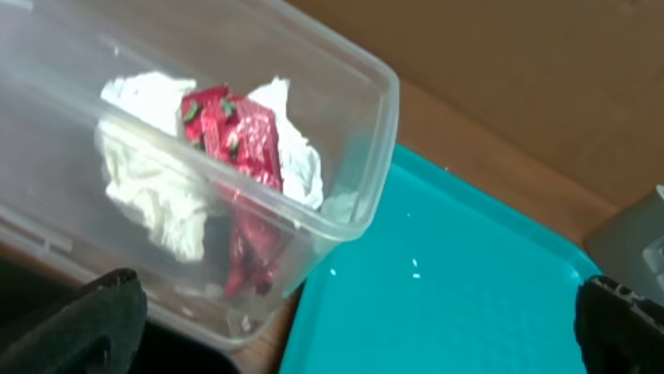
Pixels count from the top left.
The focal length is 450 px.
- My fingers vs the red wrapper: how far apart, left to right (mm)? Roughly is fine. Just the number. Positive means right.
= -83
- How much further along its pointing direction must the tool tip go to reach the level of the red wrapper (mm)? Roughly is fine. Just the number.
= 185
